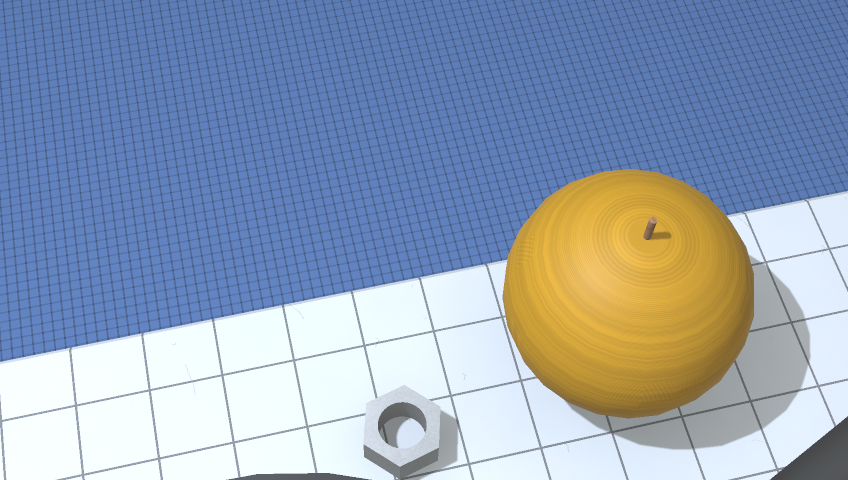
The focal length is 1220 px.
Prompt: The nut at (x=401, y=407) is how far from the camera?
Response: ~42.3 cm

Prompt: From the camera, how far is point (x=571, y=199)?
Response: ~39.6 cm

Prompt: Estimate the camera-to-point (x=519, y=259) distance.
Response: ~39.9 cm

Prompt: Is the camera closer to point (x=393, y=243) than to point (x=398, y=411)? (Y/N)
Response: N

